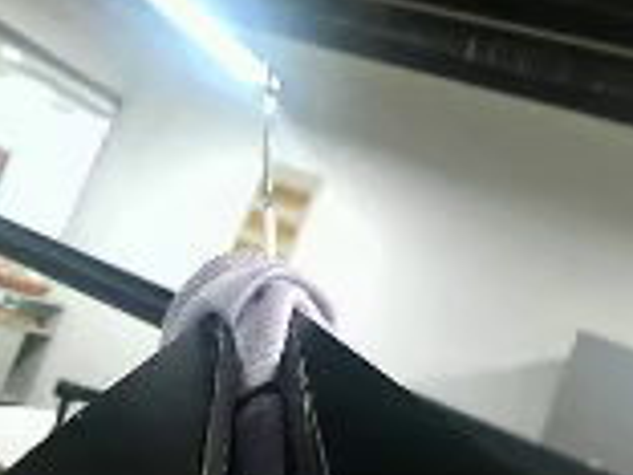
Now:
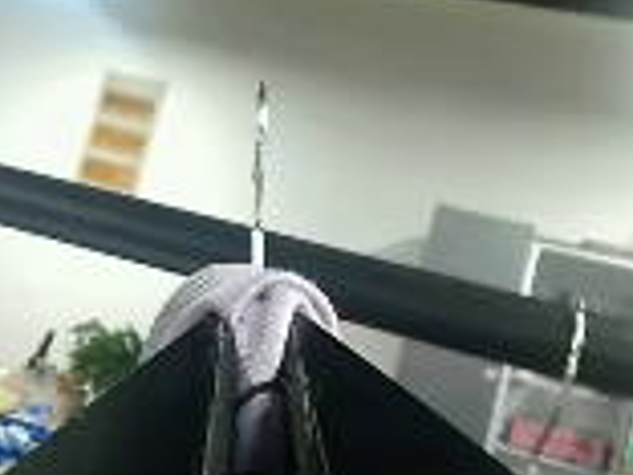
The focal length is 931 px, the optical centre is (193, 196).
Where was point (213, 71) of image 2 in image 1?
[369, 172]
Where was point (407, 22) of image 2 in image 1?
[568, 145]
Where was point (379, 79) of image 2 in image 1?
[534, 198]
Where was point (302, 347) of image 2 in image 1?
on the gripper
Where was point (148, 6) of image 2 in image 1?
[313, 104]
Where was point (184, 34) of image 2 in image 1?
[345, 134]
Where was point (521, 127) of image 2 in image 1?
out of view
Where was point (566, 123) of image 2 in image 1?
out of view
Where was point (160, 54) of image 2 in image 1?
[320, 151]
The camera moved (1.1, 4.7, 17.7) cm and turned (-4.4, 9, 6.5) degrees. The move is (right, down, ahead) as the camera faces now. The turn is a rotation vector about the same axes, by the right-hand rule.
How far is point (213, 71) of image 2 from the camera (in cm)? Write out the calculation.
Match in image 1: (369, 172)
Lens distortion: small
Without the rotation = (369, 172) rotated by (4.4, -9, -6.5) degrees = (214, 90)
Shift in y = 90 − 71 = 19 px
Pixels from centre = 90 − 196 = -106 px
Depth = (focal length × move down − pixels from centre × move ahead) ÷ shift = (931 × 4.7 − (-106) × 17.7) ÷ 19 = (4375.7 − (-1876.2)) ÷ 19 = 6251.9 ÷ 19 = 329.0 cm
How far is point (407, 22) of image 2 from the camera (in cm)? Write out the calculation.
Match in image 1: (568, 145)
Lens distortion: small
Without the rotation = (568, 145) rotated by (4.4, -9, -6.5) degrees = (398, 45)
Shift in y = 45 − 22 = 23 px
Pixels from centre = 45 − 196 = -151 px
Depth = (focal length × move down − pixels from centre × move ahead) ÷ shift = (931 × 4.7 − (-151) × 17.7) ÷ 23 = (4375.7 − (-2672.7)) ÷ 23 = 7048.4 ÷ 23 = 306.5 cm
